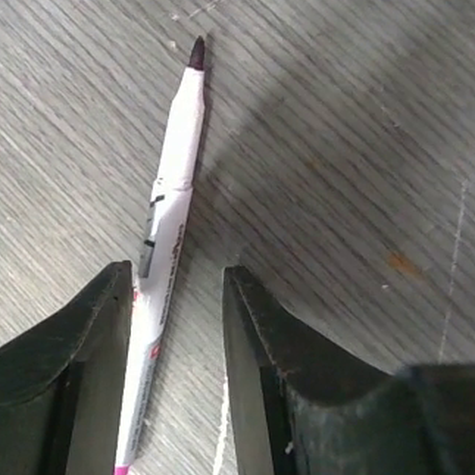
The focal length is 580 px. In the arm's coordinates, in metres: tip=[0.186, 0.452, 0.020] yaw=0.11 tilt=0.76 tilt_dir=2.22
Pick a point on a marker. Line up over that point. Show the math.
Marker: at (171, 194)
Spot straight below the gripper: (185, 270)
Error right in the picture: about -0.002 m
Error up in the picture: about 0.021 m
Picture right, in the arm's axes = (cos(yaw), sin(yaw)) = (cos(0.11), sin(0.11)) = (0.994, 0.110)
Picture up, in the arm's axes = (-sin(yaw), cos(yaw)) = (-0.110, 0.994)
Move = error right * picture right + error up * picture up = -0.002 * (0.994, 0.110) + 0.021 * (-0.110, 0.994) = (-0.004, 0.021) m
New position = tip + move = (0.186, 0.452) + (-0.004, 0.021) = (0.182, 0.473) m
Length of the move = sqrt((-0.004)^2 + 0.021^2) = 0.021 m
Lined up before moving (within 0.02 m)? 0.021 >= 0.02, so no
